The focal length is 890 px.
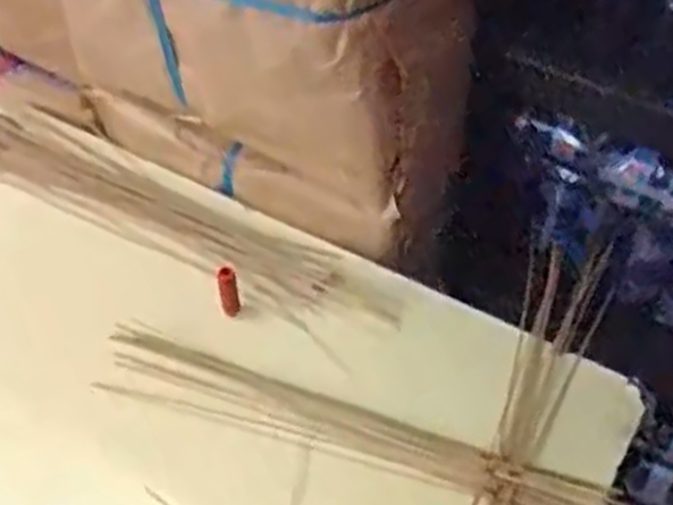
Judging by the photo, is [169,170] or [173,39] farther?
[169,170]

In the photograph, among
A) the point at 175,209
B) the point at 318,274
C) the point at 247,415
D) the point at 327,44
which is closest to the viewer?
the point at 327,44

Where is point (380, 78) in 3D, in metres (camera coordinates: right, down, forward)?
(0.035, -0.139, 0.712)

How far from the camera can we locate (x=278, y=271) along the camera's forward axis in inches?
34.00

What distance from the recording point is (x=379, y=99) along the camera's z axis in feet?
2.397

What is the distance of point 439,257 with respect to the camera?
978mm

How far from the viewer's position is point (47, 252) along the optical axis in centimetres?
98.8

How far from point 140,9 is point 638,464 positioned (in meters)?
0.784

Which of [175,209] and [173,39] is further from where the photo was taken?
[175,209]

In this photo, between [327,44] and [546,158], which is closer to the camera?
[327,44]

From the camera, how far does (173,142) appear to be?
0.935 m

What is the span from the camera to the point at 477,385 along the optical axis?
817mm

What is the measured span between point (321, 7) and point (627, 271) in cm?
49.8

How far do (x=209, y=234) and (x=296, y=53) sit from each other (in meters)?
0.268

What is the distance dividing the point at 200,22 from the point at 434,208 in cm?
31.5

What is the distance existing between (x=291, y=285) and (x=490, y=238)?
0.815 feet

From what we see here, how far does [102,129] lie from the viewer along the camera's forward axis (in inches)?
40.45

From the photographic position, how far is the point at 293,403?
0.767m

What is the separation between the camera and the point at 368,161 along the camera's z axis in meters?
0.794

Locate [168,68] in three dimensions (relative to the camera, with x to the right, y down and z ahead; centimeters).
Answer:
(-16.2, -17.7, 85.7)

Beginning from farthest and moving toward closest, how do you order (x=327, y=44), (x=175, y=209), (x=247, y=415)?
(x=175, y=209) → (x=247, y=415) → (x=327, y=44)

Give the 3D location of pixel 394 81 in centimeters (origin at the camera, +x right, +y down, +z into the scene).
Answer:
(4.6, -13.7, 71.4)

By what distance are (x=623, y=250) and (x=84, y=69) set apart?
24.14 inches
